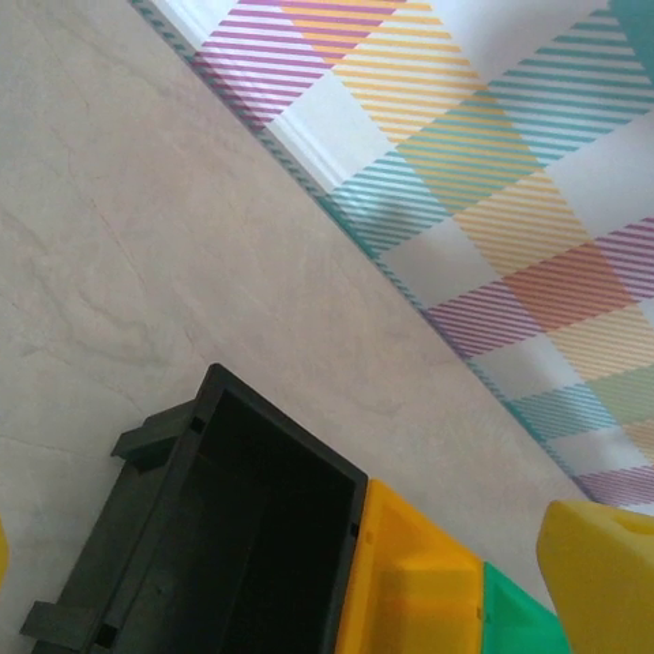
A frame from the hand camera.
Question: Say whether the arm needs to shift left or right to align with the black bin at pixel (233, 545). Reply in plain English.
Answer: For the black bin at pixel (233, 545), it's left.

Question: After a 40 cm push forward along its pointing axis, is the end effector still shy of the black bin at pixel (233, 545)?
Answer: No

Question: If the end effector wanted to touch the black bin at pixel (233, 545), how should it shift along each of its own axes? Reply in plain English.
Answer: It's 2.0 cm to the left, 18.8 cm down and 16.6 cm forward in the gripper's frame.

